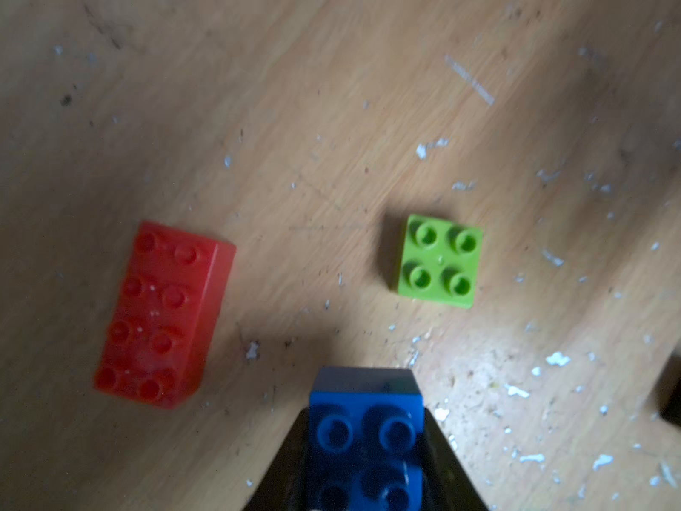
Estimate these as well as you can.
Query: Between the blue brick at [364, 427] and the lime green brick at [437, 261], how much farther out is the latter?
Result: 1.5 inches
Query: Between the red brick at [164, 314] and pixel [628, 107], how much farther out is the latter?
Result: 0.9 inches
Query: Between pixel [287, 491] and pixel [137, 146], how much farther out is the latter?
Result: 2.8 inches
